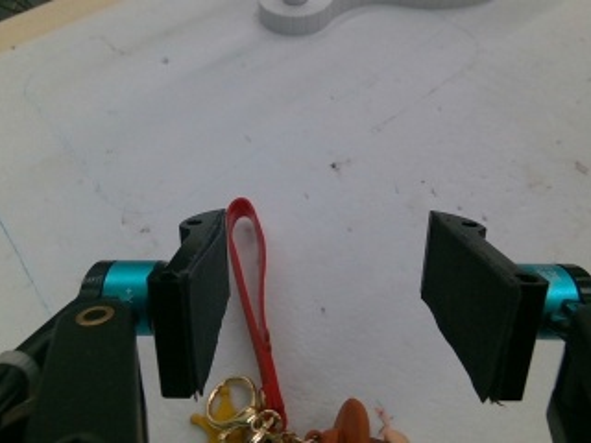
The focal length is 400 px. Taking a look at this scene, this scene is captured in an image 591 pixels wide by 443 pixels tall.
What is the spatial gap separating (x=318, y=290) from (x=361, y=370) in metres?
0.042

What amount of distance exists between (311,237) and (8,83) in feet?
0.814

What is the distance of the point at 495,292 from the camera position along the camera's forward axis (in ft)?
0.247

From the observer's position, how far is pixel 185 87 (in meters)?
0.276

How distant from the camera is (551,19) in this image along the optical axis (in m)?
0.313

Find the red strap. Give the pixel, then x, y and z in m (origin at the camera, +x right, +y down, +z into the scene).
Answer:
(253,277), at (-0.021, 0.029, 0.204)

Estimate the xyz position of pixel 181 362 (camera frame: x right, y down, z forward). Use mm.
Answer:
(-21, 26, 74)

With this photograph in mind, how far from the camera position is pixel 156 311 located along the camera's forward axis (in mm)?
72

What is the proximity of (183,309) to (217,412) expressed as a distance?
120mm

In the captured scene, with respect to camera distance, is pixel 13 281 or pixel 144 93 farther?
pixel 144 93

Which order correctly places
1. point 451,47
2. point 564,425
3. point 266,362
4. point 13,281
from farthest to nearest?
1. point 451,47
2. point 13,281
3. point 266,362
4. point 564,425

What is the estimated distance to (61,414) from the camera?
0.049 meters

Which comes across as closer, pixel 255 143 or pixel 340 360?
pixel 340 360

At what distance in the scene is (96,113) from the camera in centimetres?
26.5

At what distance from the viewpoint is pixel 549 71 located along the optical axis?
283 mm

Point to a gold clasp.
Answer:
(231, 407)

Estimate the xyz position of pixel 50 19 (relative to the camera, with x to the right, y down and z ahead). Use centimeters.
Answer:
(-21.0, -17.3, 33.7)

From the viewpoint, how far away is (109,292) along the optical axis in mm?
77

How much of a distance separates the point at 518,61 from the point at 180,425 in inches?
12.32
